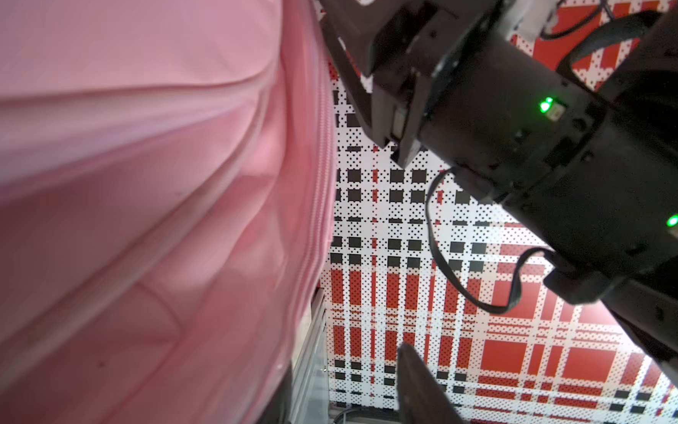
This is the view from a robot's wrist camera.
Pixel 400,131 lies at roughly 13.2 cm from the camera.
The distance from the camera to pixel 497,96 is 10.7 cm.
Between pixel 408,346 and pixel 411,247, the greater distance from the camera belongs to pixel 411,247.
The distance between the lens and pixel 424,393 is 6.9 cm.
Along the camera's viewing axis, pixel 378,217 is 42.9 cm out.
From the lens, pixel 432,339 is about 48.5 cm away.
